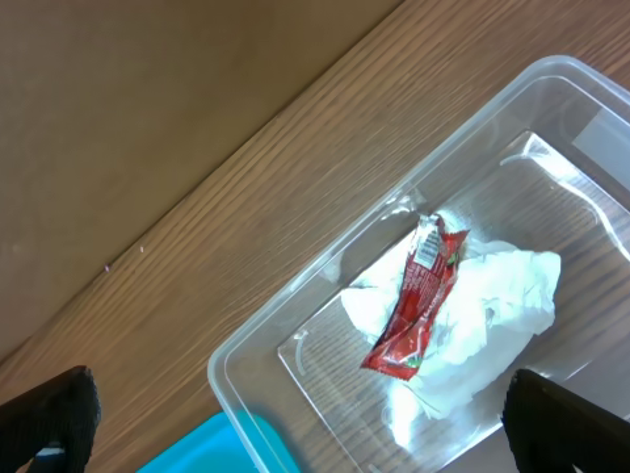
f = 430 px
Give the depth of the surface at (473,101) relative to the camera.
36.6 cm
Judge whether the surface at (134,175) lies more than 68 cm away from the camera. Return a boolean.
false
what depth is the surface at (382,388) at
35.9 cm
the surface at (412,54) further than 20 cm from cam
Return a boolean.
true
